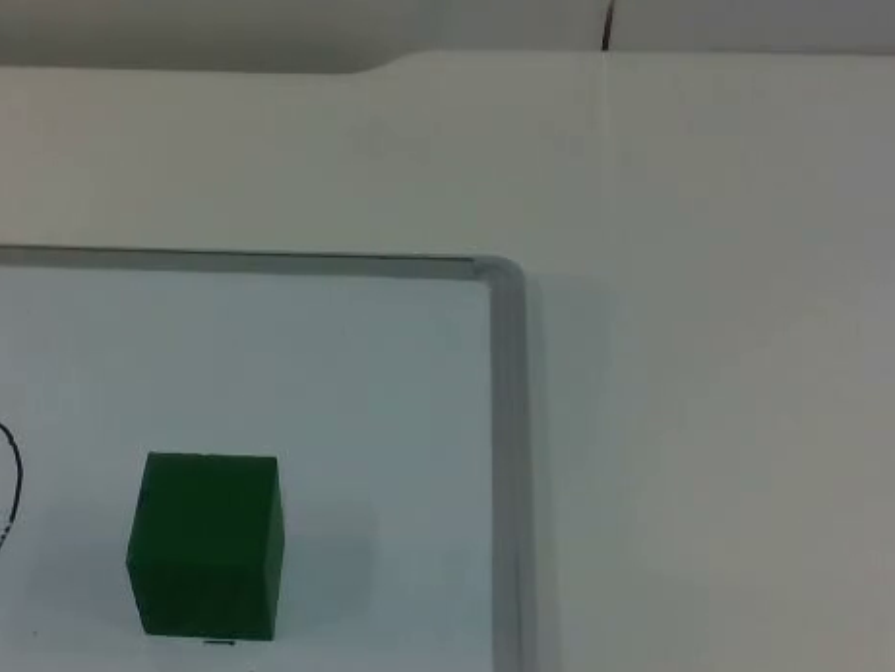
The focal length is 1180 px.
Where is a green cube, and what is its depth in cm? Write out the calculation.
Pixel: (206, 550)
Edge pixels: (201, 635), (209, 455)
Size in the image = √((209 − 201)² + (635 − 455)²) = 180 px
Real size ≈ 6.6 cm
Depth = focal length × real size ÷ size in the image = 1180 × 6.6 ÷ 180 = 43.3 cm
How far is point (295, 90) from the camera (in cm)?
68.4
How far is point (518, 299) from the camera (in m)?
0.553
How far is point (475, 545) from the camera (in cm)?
45.9
